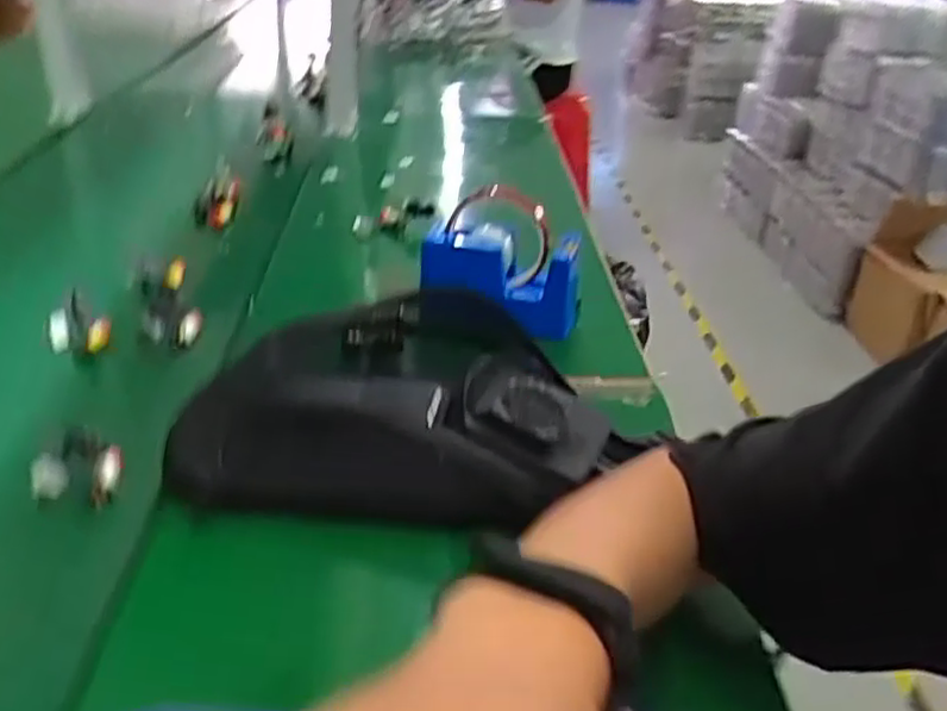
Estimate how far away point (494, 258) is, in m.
0.67
